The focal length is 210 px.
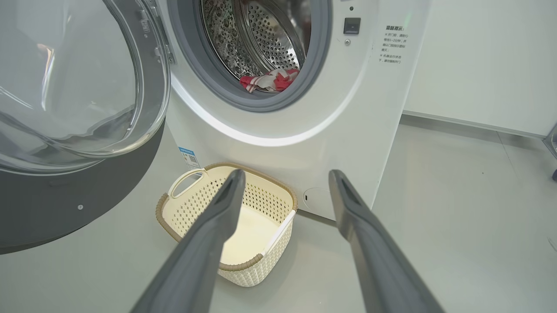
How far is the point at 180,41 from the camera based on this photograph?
0.457 m

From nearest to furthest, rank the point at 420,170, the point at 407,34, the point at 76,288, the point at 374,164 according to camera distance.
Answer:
the point at 407,34
the point at 374,164
the point at 76,288
the point at 420,170

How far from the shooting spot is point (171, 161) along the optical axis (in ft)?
2.885

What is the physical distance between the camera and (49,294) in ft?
1.585

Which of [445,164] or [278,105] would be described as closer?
[278,105]

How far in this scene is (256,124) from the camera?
0.499 m

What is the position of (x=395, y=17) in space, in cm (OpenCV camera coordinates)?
(15.3, -20.1, 26.8)

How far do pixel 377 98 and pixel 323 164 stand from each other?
175 mm

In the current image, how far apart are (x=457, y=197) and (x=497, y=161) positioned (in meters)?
0.304

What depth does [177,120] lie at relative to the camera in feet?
1.935

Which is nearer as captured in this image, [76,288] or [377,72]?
[377,72]

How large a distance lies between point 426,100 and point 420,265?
67.8 cm

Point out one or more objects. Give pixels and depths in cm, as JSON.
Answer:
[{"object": "basket", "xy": [167, 209], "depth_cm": 49.3}]

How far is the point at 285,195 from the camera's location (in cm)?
51.7

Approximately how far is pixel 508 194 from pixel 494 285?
0.354m

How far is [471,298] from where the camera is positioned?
0.431m

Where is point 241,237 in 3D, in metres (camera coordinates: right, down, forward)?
(-0.101, 0.178, 0.580)

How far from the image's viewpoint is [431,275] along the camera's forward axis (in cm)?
47.6
